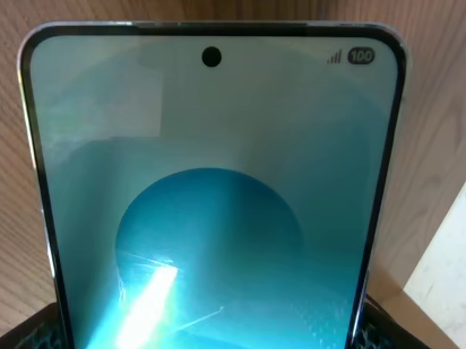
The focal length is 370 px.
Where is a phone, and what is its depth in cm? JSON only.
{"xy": [212, 125], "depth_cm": 6.8}
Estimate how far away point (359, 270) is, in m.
0.079
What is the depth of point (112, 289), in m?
0.082
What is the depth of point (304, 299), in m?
0.082
